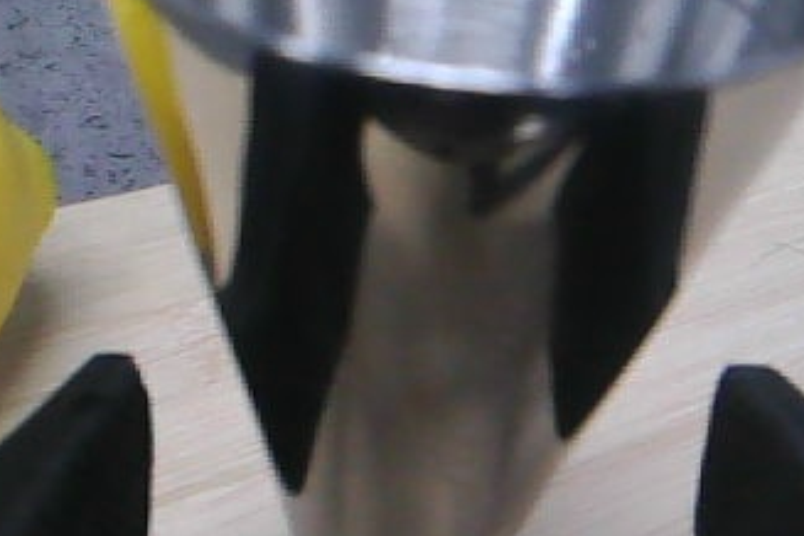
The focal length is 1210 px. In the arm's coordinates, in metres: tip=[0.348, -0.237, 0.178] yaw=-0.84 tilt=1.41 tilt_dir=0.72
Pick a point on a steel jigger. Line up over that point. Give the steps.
Steel jigger: pixel (461, 298)
Where the gripper would land: (432, 442)
Error right in the picture ≈ -0.005 m, ignoring height (the point only appears right of the landing spot because of the viewpoint)
Error up in the picture ≈ -0.036 m, ignoring height (the point only appears above the landing spot because of the viewpoint)
Picture right, in the arm's axes = (cos(yaw), sin(yaw)) = (cos(-0.84), sin(-0.84)) = (0.667, -0.745)
Picture up, in the arm's axes = (-sin(yaw), cos(yaw)) = (0.745, 0.667)
Move = error right × picture right + error up × picture up = -0.005 × (0.667, -0.745) + (-0.036) × (0.745, 0.667) = (-0.030, -0.020) m
Goal = tip + move = (0.348, -0.237) + (-0.030, -0.020) = (0.318, -0.257) m
Distance to move = √((-0.030)² + (-0.020)²) = 0.036 m
Lined up before moving (within 0.02 m)? 0.036 ≥ 0.02, so no
